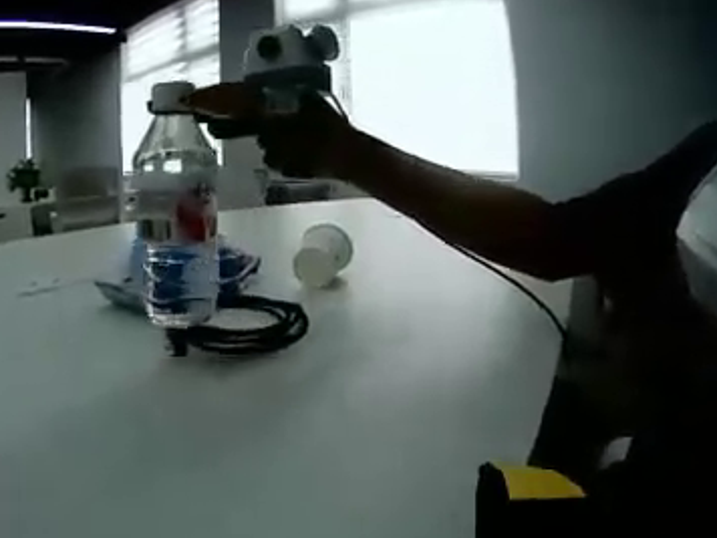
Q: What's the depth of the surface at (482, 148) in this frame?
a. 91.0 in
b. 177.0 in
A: a. 91.0 in
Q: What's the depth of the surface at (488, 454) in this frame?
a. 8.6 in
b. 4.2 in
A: a. 8.6 in
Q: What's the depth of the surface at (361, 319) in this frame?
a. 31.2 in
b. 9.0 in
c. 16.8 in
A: c. 16.8 in
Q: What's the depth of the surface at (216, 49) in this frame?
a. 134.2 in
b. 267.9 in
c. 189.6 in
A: a. 134.2 in
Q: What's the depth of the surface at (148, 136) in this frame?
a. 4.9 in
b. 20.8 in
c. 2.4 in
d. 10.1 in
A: d. 10.1 in
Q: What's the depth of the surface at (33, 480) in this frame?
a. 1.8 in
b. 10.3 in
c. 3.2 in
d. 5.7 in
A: d. 5.7 in
